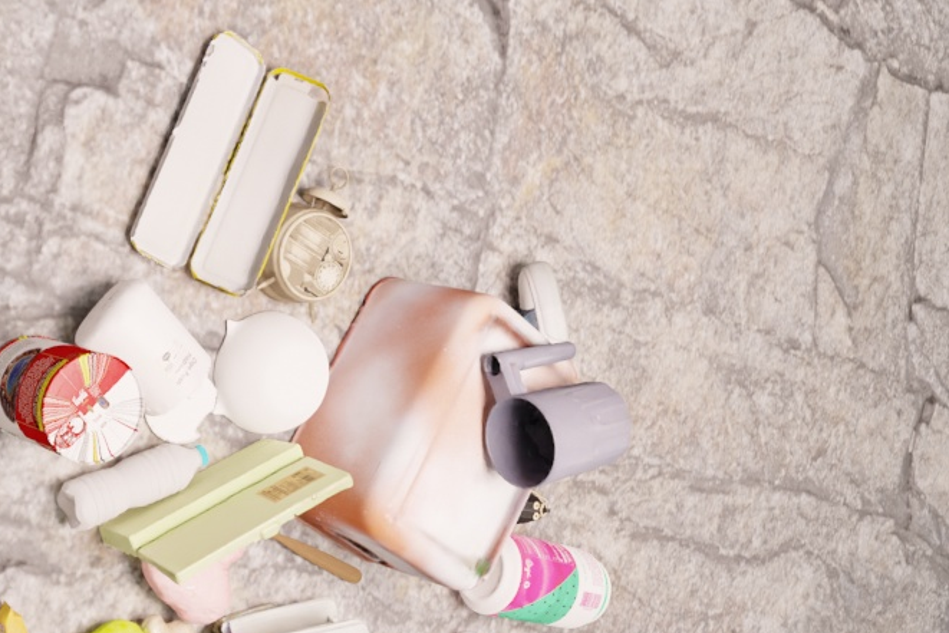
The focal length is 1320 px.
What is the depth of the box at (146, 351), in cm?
111.4
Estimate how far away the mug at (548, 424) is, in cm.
117.5
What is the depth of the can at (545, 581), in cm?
140.4
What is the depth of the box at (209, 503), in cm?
113.2
